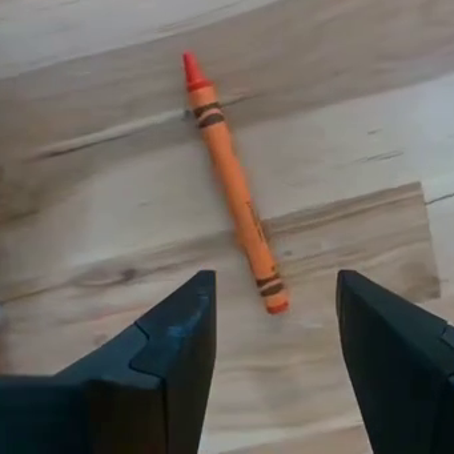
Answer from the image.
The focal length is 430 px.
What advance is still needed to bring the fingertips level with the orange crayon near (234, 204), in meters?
about 0.041 m
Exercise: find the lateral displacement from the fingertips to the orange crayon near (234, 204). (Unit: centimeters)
left: 1.3 cm
